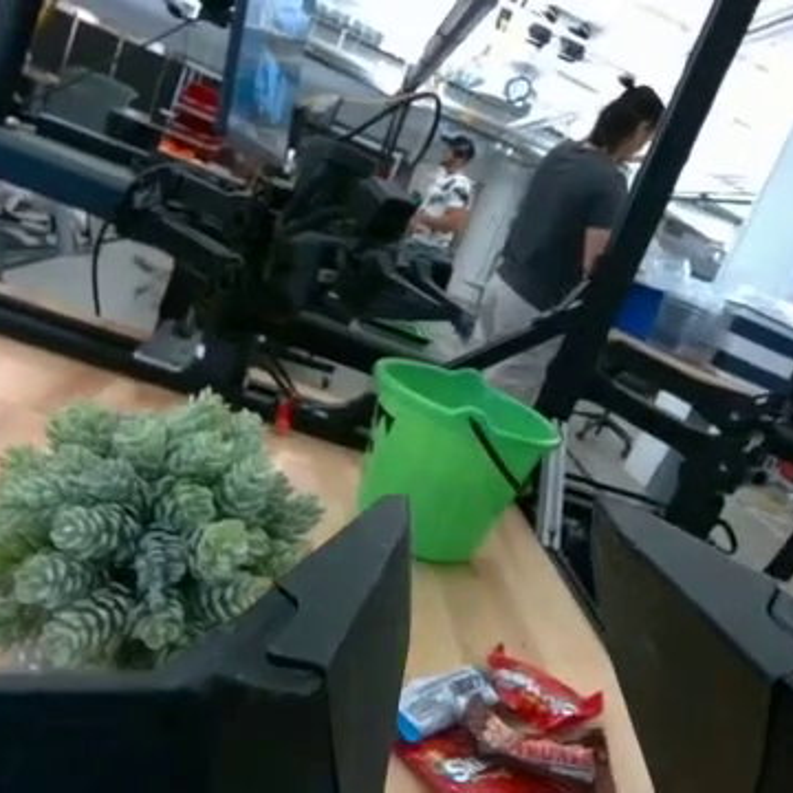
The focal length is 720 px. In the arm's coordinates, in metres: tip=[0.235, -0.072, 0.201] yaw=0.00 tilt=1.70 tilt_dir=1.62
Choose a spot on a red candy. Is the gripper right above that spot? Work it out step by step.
Red candy: at (538, 697)
Spot straight below the gripper: below the picture
Gap right in the picture: about 0.139 m
Gap up in the picture: about 0.290 m
Picture right, in the arm's axes = (cos(yaw), sin(yaw)) = (cos(0.00), sin(0.00)) = (1.000, 0.000)
Picture up, in the arm's axes = (-sin(yaw), cos(yaw)) = (0.000, 1.000)
Move = gap right * picture right + gap up * picture up = 0.139 * (1.000, 0.000) + 0.290 * (0.000, 1.000) = (0.139, 0.290) m
New position = tip + move = (0.235, -0.072) + (0.139, 0.290) = (0.374, 0.218) m
Distance to move = sqrt(0.139^2 + 0.290^2) = 0.322 m
Lined up (within 0.02 m)? 0.322 >= 0.02, so no
